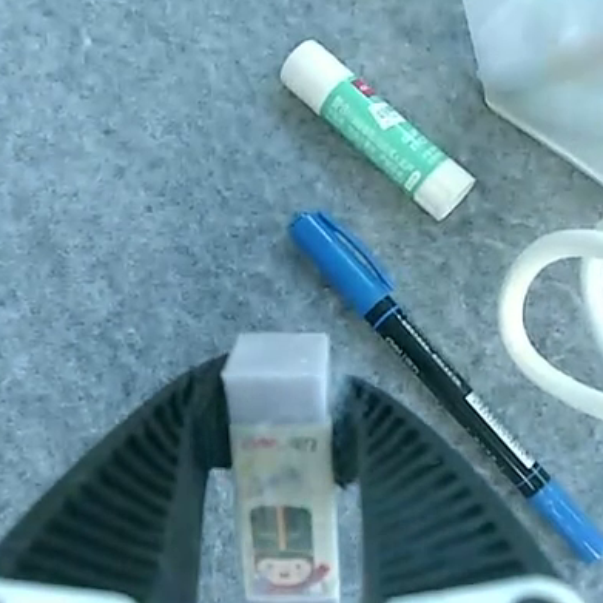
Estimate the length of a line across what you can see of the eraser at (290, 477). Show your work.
Real size ~ 1.7 cm
Endpoints: (235, 480), (332, 475)
Size in the image = sqrt((332 - 235)**2 + (480 - 475)**2) = 97 px
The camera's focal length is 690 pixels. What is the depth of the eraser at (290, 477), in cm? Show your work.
Depth = focal length * real size / size in the image = 690 * 1.7 / 97 = 12.1 cm
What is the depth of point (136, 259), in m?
0.230
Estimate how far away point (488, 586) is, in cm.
7.8
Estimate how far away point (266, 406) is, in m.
0.113
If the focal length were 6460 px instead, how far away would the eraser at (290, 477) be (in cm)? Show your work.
Depth = focal length * real size / size in the image = 6460 * 1.7 / 97 = 113.2 cm
